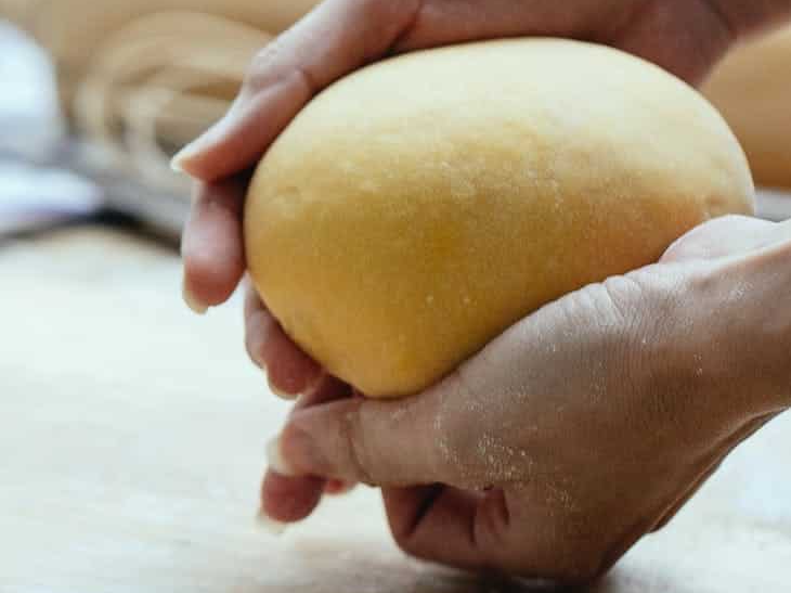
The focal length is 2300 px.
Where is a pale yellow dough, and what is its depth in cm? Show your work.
Position in the image: (474, 198)
Edges: (249, 271), (718, 114)
Apparent size = sqrt((718 - 249)**2 + (271 - 114)**2) = 495 px
Real size ~ 14.0 cm
Distance from the camera = focal length * real size / apparent size = 2300 * 14.0 / 495 = 65.1 cm
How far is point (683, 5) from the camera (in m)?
0.761
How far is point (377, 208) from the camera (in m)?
0.644
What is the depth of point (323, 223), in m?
0.651
